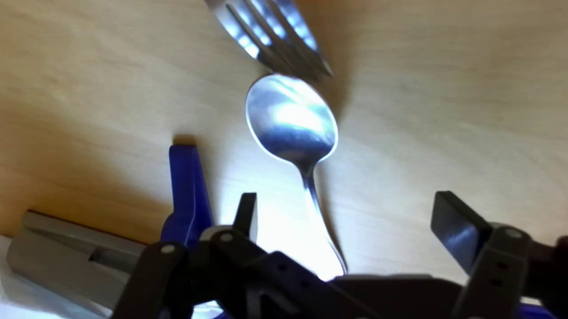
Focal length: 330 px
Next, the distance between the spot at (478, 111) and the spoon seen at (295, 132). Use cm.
8.5
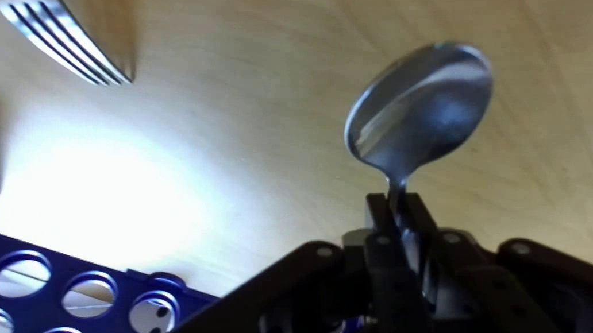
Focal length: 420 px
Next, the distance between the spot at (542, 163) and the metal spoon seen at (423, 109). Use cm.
10.9
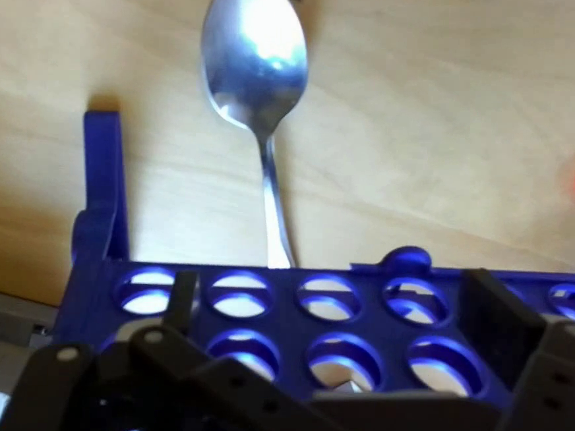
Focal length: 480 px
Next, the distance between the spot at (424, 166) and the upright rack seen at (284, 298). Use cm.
11.3
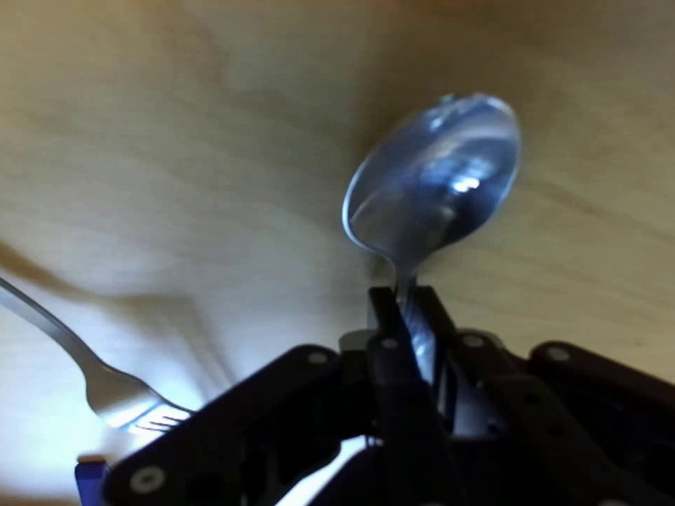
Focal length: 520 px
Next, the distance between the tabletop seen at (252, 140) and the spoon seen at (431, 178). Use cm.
4.6
